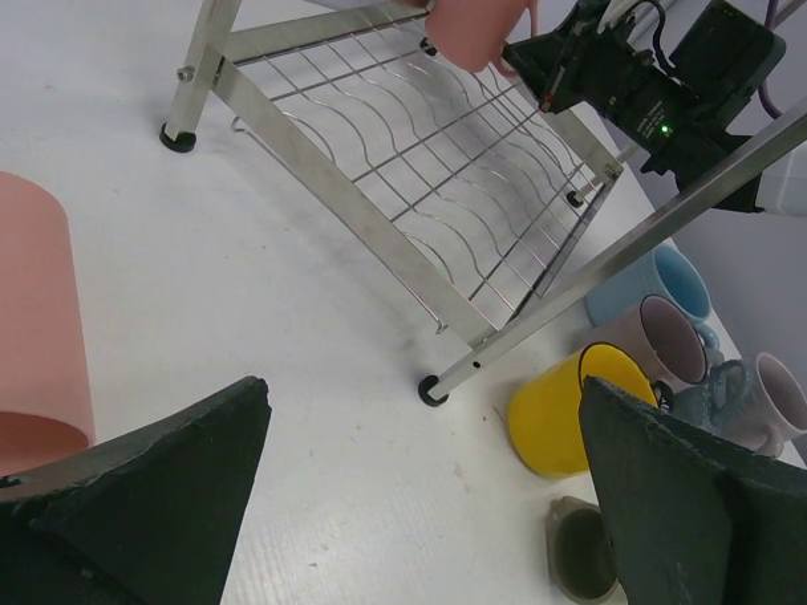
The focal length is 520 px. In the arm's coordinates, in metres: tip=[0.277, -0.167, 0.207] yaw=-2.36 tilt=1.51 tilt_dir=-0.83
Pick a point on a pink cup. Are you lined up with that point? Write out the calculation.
Pink cup: at (45, 397)
Spot straight below the gripper: (238, 526)
Gap right in the image: about -0.099 m
Gap up in the image: about 0.018 m
Image right, in the arm's axes = (cos(yaw), sin(yaw)) = (cos(-2.36), sin(-2.36)) = (-0.710, -0.704)
Image up, in the arm's axes = (-sin(yaw), cos(yaw)) = (0.704, -0.710)
Move = gap right * image right + gap up * image up = -0.099 * (-0.710, -0.704) + 0.018 * (0.704, -0.710) = (0.083, 0.057) m
Target = tip + move = (0.277, -0.167) + (0.083, 0.057) = (0.360, -0.110) m
Length of the move = sqrt(0.083^2 + 0.057^2) = 0.101 m
Lined up (within 0.02 m)? 0.101 >= 0.02, so no
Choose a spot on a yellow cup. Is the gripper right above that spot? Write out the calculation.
Yellow cup: at (544, 425)
Spot straight below the gripper: (238, 526)
Gap right in the image: about 0.195 m
Gap up in the image: about 0.091 m
Image right, in the arm's axes = (cos(yaw), sin(yaw)) = (cos(-2.36), sin(-2.36)) = (-0.710, -0.704)
Image up, in the arm's axes = (-sin(yaw), cos(yaw)) = (0.704, -0.710)
Move = gap right * image right + gap up * image up = 0.195 * (-0.710, -0.704) + 0.091 * (0.704, -0.710) = (-0.074, -0.202) m
Target = tip + move = (0.277, -0.167) + (-0.074, -0.202) = (0.203, -0.369) m
Length of the move = sqrt((-0.074)^2 + (-0.202)^2) = 0.215 m
Lined up (within 0.02 m)? 0.215 >= 0.02, so no
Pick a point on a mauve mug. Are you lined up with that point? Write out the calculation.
Mauve mug: at (653, 332)
Spot straight below the gripper: (238, 526)
Gap right in the image: about 0.316 m
Gap up in the image: about 0.201 m
Image right, in the arm's axes = (cos(yaw), sin(yaw)) = (cos(-2.36), sin(-2.36)) = (-0.710, -0.704)
Image up, in the arm's axes = (-sin(yaw), cos(yaw)) = (0.704, -0.710)
Move = gap right * image right + gap up * image up = 0.316 * (-0.710, -0.704) + 0.201 * (0.704, -0.710) = (-0.083, -0.365) m
Target = tip + move = (0.277, -0.167) + (-0.083, -0.365) = (0.194, -0.532) m
Length of the move = sqrt((-0.083)^2 + (-0.365)^2) = 0.374 m
Lined up (within 0.02 m)? 0.374 >= 0.02, so no
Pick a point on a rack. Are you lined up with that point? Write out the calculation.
Rack: at (465, 186)
Spot straight below the gripper: (238, 526)
Gap right in the image: about 0.154 m
Gap up in the image: about 0.361 m
Image right, in the arm's axes = (cos(yaw), sin(yaw)) = (cos(-2.36), sin(-2.36)) = (-0.710, -0.704)
Image up, in the arm's axes = (-sin(yaw), cos(yaw)) = (0.704, -0.710)
Move = gap right * image right + gap up * image up = 0.154 * (-0.710, -0.704) + 0.361 * (0.704, -0.710) = (0.145, -0.365) m
Target = tip + move = (0.277, -0.167) + (0.145, -0.365) = (0.422, -0.532) m
Length of the move = sqrt(0.145^2 + (-0.365)^2) = 0.393 m
Lined up (within 0.02 m)? 0.393 >= 0.02, so no
